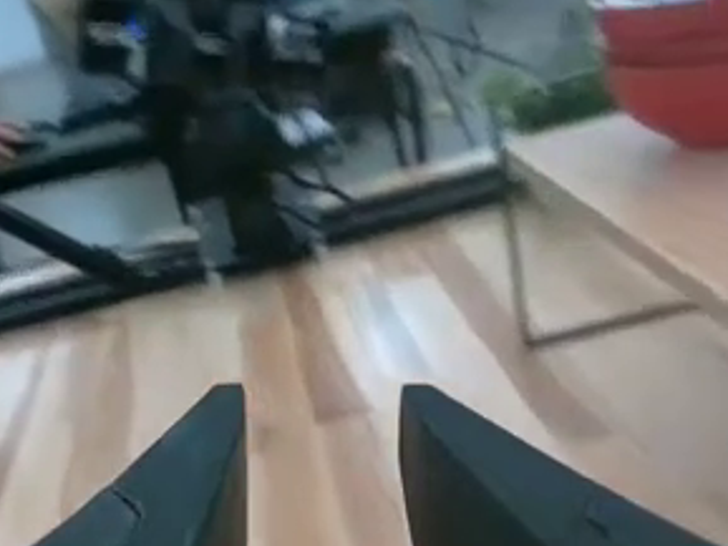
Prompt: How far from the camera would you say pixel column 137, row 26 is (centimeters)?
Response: 58.5 centimeters

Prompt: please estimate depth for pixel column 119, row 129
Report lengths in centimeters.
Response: 128.4 centimeters

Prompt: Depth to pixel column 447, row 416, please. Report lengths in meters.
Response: 0.096 meters

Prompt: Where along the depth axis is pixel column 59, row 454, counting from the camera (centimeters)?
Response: 56.5 centimeters

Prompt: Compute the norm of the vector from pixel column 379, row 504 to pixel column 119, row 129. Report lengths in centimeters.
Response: 98.2 centimeters

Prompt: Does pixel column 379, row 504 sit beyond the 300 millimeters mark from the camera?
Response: Yes

